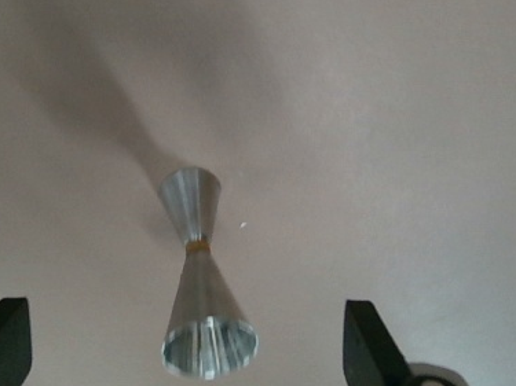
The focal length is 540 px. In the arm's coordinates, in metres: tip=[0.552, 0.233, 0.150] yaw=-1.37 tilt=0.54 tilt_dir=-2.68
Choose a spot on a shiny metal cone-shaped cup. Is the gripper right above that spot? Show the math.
Shiny metal cone-shaped cup: at (211, 339)
Going straight down, the gripper lands at: (154, 78)
Error right in the picture: about 0.013 m
Error up in the picture: about -0.092 m
Picture right, in the arm's axes = (cos(yaw), sin(yaw)) = (cos(-1.37), sin(-1.37)) = (0.199, -0.980)
Picture up, in the arm's axes = (-sin(yaw), cos(yaw)) = (0.980, 0.199)
Move = error right * picture right + error up * picture up = 0.013 * (0.199, -0.980) + (-0.092) * (0.980, 0.199) = (-0.088, -0.031) m
Goal = tip + move = (0.552, 0.233) + (-0.088, -0.031) = (0.464, 0.202) m
Distance to move = sqrt((-0.088)^2 + (-0.031)^2) = 0.093 m
Lined up (within 0.02 m)? 0.093 >= 0.02, so no
